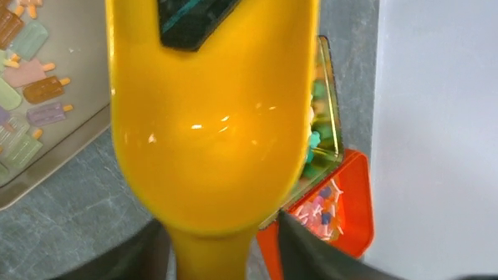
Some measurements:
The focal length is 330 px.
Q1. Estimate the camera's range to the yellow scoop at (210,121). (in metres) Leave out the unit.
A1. 0.113

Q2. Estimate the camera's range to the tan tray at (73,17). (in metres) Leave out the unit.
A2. 0.255

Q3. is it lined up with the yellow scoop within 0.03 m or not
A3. no

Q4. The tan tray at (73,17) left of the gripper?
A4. yes

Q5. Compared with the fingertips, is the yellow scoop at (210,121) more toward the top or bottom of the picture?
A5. top

